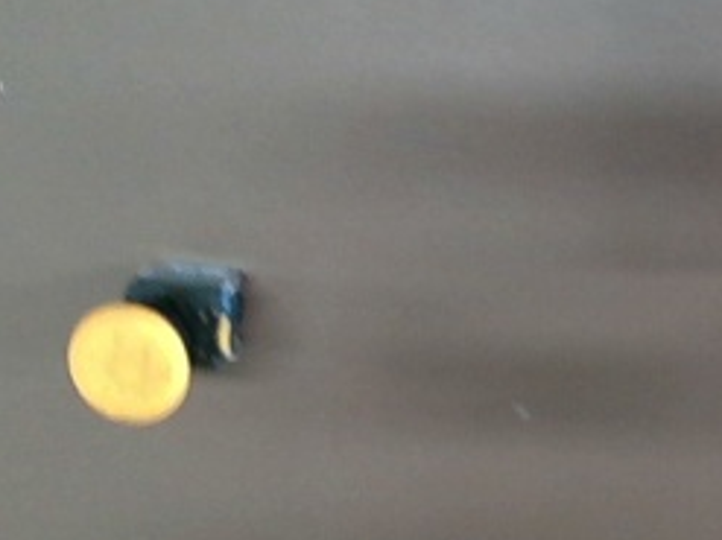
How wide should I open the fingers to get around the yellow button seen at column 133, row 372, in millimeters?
around 38 mm

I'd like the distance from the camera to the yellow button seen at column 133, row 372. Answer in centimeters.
around 36.2 cm

